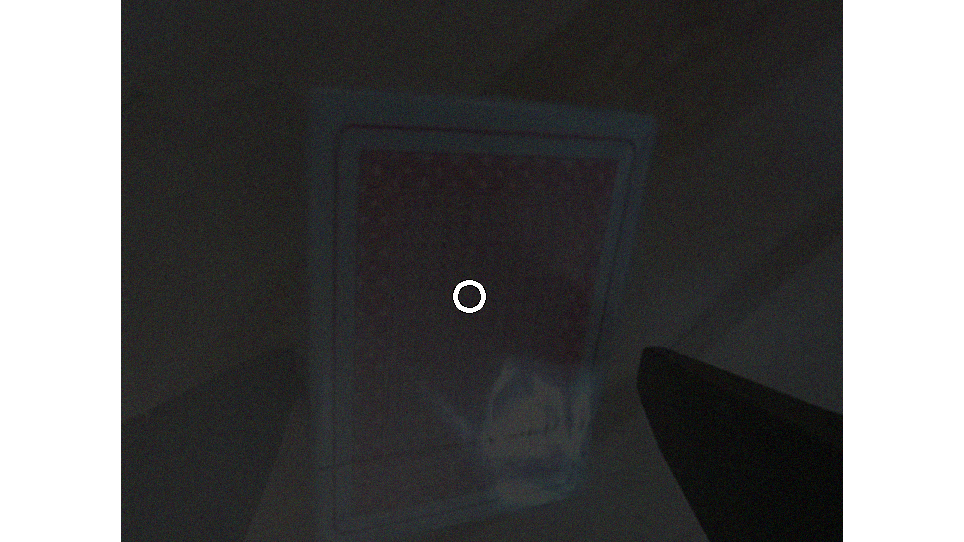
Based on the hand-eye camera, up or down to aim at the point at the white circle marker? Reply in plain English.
Needs to go up.
